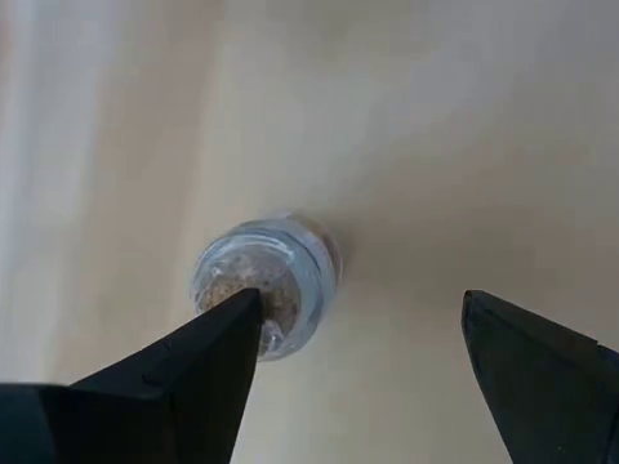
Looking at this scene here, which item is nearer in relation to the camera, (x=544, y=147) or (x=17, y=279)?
(x=544, y=147)

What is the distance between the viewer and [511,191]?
0.475ft

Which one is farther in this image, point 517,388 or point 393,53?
point 393,53

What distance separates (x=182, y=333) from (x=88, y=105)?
0.433 ft

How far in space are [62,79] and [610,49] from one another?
0.20 metres

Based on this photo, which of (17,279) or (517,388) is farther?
(17,279)

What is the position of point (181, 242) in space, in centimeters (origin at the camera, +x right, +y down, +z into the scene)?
(-5.2, 0.4, 16.8)

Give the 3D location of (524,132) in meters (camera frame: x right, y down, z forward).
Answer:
(0.073, -0.034, 0.142)

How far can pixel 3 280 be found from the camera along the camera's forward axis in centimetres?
18.5

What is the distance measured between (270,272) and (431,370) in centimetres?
8.9

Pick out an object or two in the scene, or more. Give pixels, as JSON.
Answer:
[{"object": "small clear spice jar", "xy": [268, 284]}]

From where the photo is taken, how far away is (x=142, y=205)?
0.555 ft

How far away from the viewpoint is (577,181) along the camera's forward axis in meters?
0.14

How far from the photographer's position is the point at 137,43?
0.529 feet

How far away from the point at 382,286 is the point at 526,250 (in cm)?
5.2

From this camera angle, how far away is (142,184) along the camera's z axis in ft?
0.55

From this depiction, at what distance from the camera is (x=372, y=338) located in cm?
16.0

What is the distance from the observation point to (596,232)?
142 millimetres
